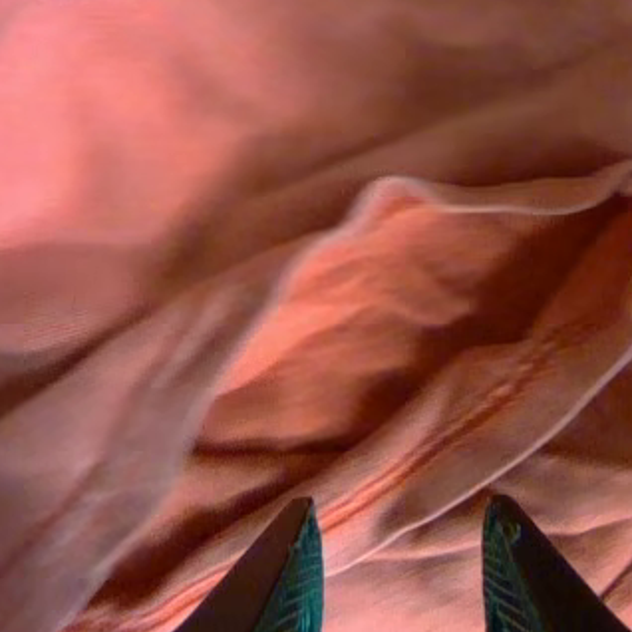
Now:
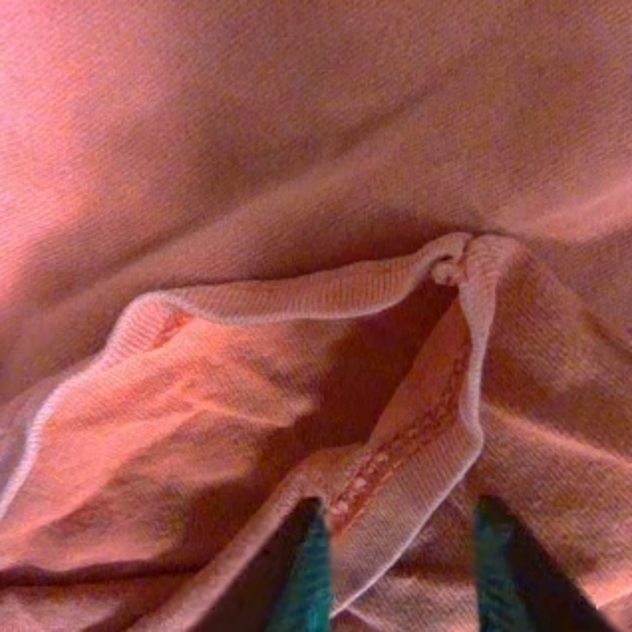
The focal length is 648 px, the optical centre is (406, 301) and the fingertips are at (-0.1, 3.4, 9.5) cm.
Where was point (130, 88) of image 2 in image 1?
[357, 15]
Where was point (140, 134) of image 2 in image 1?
[361, 54]
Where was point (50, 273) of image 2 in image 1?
[260, 167]
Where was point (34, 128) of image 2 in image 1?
[272, 39]
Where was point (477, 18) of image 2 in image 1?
out of view
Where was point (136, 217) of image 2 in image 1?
[347, 125]
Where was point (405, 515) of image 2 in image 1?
[569, 396]
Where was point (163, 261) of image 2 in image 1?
[370, 163]
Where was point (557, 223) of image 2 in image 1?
out of view
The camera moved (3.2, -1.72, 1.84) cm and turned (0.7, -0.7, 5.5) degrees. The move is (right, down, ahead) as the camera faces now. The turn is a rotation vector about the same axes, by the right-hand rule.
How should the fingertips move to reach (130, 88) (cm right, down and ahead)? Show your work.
Same point in image 1: (357, 15)
Lens distortion: small
Without the rotation = (357, 15) rotated by (-0.7, 0.7, -5.5) degrees = (339, 30)
Disparity in x = 339 − 130 = 209 px
Pixels from centre = 339 − 406 = -67 px
Depth = (focal length × move right − pixels from centre × move ahead) / disparity = (648 × 3.2 − (-67) × 1.84) / 209 = (2073.6 − (-123.28)) / 209 = 2196.88 / 209 = 10.5 cm
Right of the camera = (x − centre x) × depth / focal length = (130 − 406) × 10.5 / 648 = -4.5 cm
Down from the camera = (y − centre y) × depth / focal length = (88 − 301) × 10.5 / 648 = -3.5 cm
Offset = (right, down, depth) − fingertips = (-4.5, -3.5, 10.5) − (-0.1, 3.4, 9.5) = (-4.4, -6.9, 1.0) cm
If I closed now, would that point be between the fingertips? no
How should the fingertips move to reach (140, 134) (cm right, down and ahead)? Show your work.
Same point in image 1: (361, 54)
Lens distortion: small
Without the rotation = (361, 54) rotated by (-0.7, 0.7, -5.5) degrees = (346, 68)
Disparity in x = 346 − 140 = 206 px
Pixels from centre = 346 − 406 = -60 px
Depth = (focal length × move right − pixels from centre × move ahead) / disparity = (648 × 3.2 − (-60) × 1.84) / 206 = (2073.6 − (-110.4)) / 206 = 2184 / 206 = 10.6 cm
Right of the camera = (x − centre x) × depth / focal length = (140 − 406) × 10.6 / 648 = -4.4 cm
Down from the camera = (y − centre y) × depth / focal length = (134 − 301) × 10.6 / 648 = -2.7 cm
Offset = (right, down, depth) − fingertips = (-4.4, -2.7, 10.6) − (-0.1, 3.4, 9.5) = (-4.3, -6.1, 1.1) cm
If I closed now, would that point be between the fingertips? no
